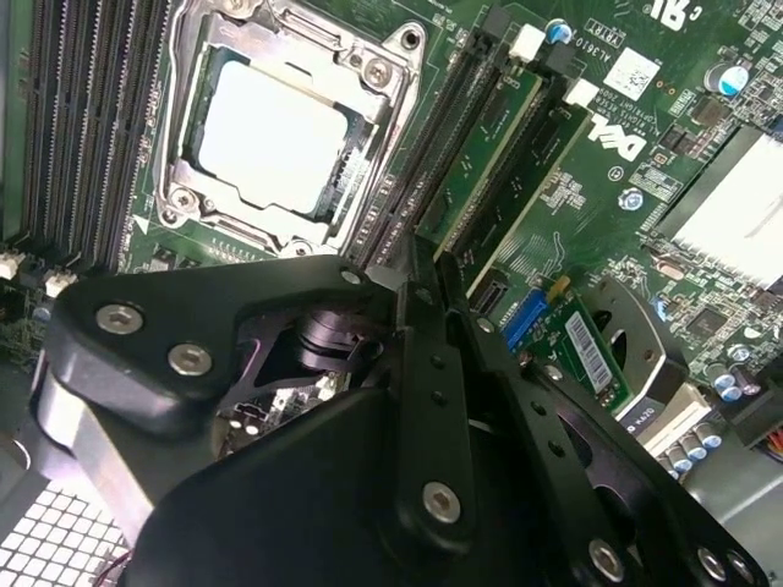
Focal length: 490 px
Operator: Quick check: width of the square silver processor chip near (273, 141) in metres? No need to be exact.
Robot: 0.04 m
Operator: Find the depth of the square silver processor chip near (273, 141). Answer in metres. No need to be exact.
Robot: 0.16 m
